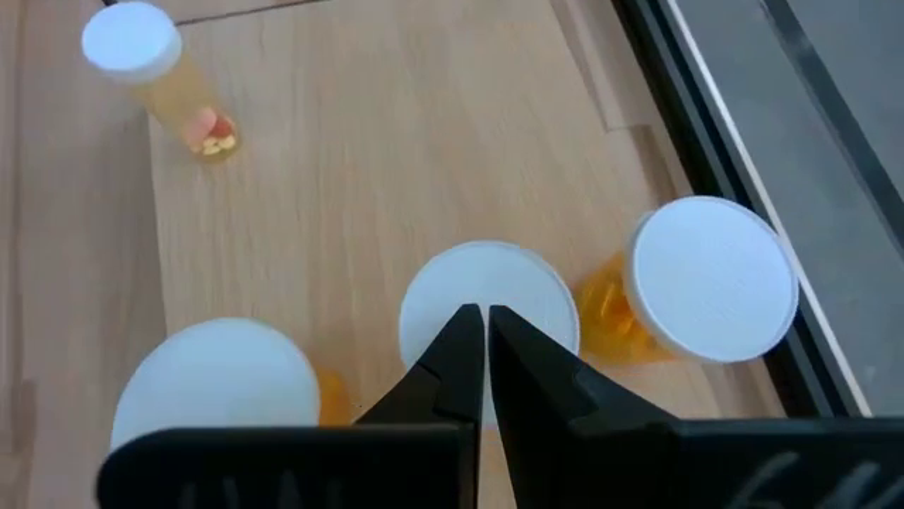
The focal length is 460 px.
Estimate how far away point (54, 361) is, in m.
0.21
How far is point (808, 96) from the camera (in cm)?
116.1
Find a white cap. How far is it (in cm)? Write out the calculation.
Position in the image: (711, 277)
Opposite edges: (626, 279), (797, 279)
Size in pixels = 797 - 626 = 171 px
Physical size ≈ 4.7 cm
Distance from the camera = focal length · physical size / size in pixels = 460 · 4.7 / 171 = 12.6 cm
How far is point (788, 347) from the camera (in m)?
0.21
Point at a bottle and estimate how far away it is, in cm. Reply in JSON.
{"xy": [130, 34], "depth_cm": 14.0}
